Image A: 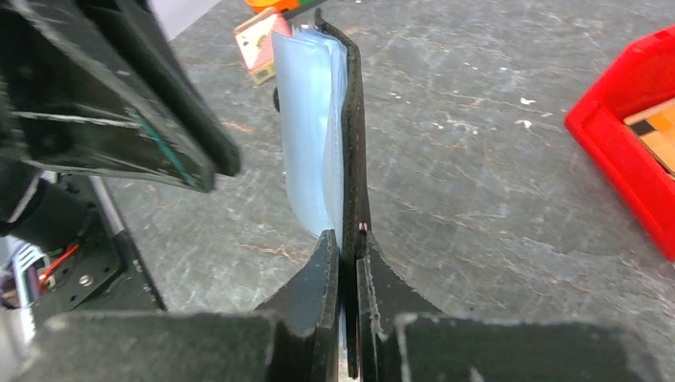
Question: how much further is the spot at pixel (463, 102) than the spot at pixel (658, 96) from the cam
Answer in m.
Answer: 0.092 meters

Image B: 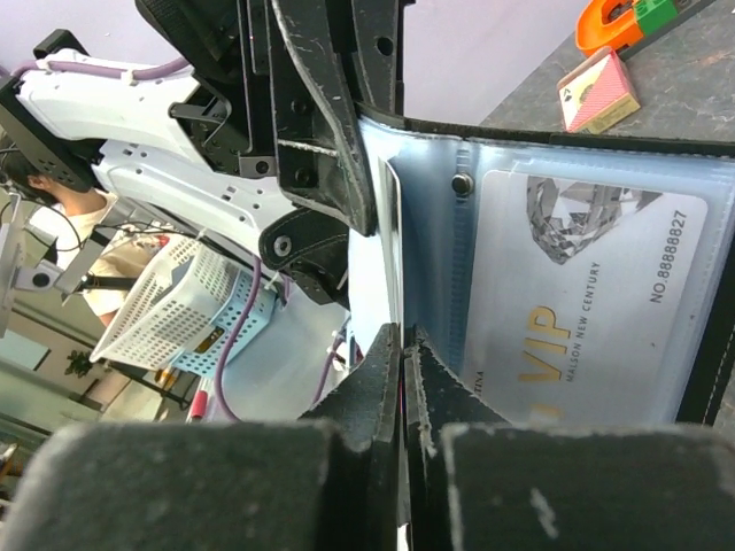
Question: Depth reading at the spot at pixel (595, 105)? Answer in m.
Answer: 0.445 meters

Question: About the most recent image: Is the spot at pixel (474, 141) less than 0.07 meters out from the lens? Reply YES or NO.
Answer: NO

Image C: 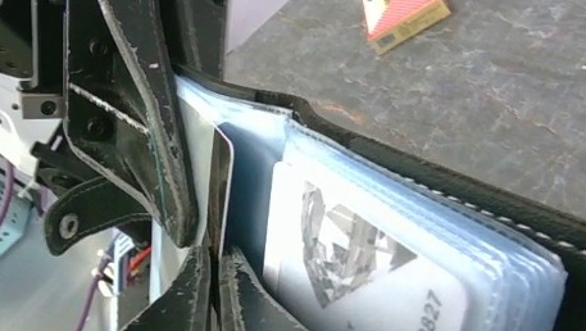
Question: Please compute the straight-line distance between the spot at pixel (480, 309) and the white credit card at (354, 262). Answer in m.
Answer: 0.025 meters

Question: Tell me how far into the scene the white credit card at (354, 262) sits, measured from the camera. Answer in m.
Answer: 0.098 meters

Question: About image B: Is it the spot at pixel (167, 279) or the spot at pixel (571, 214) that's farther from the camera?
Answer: the spot at pixel (167, 279)

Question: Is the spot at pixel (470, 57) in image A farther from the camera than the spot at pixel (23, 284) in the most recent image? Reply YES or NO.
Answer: NO

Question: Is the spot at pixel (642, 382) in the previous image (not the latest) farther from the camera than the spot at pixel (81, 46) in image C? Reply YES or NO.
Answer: NO

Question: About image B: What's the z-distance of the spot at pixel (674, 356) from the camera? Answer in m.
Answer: 0.129 meters

